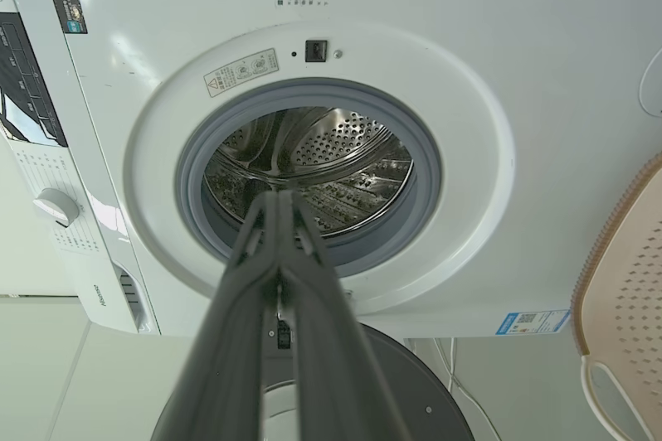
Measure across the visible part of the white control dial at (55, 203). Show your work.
Physical size ~ 5.3 cm
Opposite edges: (41, 192), (75, 219)
Size in the image = sqrt((75 - 41)**2 + (219 - 192)**2) = 43 px
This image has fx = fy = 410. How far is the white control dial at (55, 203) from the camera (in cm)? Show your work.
Distance from the camera = focal length * physical size / size in the image = 410 * 5.3 / 43 = 50.5 cm
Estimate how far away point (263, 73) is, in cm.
43.3
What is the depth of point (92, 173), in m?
0.50
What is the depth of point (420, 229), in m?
0.58
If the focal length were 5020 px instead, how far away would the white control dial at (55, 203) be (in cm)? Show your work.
Distance from the camera = focal length * physical size / size in the image = 5020 * 5.3 / 43 = 618.7 cm
